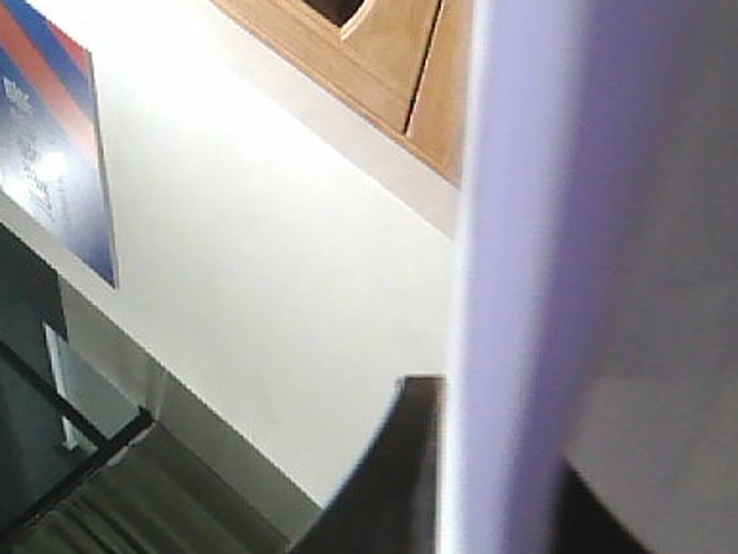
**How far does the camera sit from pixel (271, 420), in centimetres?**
162.5 cm

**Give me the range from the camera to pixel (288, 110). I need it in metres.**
1.047 m

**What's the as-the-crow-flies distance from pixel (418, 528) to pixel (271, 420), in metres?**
1.563 m

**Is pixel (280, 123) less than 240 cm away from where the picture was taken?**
yep

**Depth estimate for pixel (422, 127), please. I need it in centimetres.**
93.3 cm

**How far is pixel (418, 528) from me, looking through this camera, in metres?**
0.086 m

